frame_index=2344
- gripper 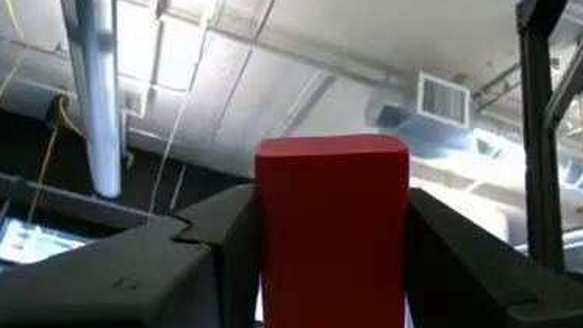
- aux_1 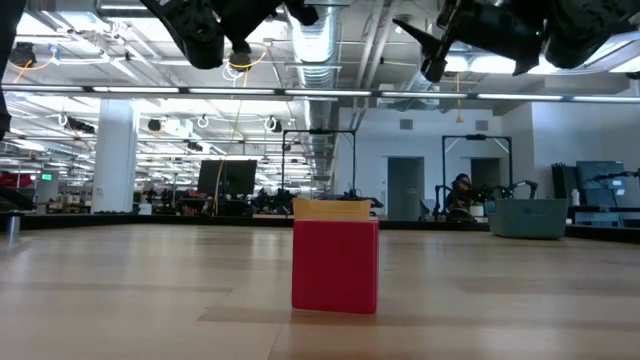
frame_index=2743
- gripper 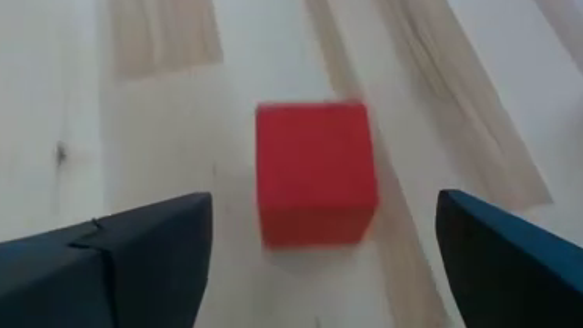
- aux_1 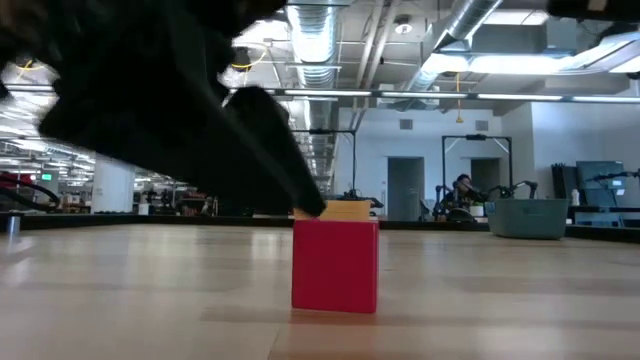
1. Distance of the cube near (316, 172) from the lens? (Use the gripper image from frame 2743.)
I'd say 0.12 m.
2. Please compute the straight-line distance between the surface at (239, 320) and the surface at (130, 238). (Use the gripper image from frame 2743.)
Straight line: 0.07 m.
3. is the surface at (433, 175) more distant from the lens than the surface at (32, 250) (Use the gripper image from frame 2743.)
Yes
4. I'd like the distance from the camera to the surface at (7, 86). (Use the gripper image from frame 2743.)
Depth: 0.17 m.
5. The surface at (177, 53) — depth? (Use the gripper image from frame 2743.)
It's about 0.18 m away.
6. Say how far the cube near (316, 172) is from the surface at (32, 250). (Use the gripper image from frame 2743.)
Straight line: 0.07 m.
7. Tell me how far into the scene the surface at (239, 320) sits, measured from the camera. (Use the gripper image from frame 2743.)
Looks like 0.14 m.
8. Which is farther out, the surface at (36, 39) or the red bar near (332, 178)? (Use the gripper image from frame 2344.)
The surface at (36, 39), by depth.
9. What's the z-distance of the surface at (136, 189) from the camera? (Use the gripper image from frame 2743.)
0.15 m, roughly.
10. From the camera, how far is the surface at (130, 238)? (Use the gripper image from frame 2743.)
Somewhere near 0.07 m.
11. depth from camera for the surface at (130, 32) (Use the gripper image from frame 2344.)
It's about 3.52 m away.
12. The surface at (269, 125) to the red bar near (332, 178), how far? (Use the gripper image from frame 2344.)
Around 4.43 m, point to point.
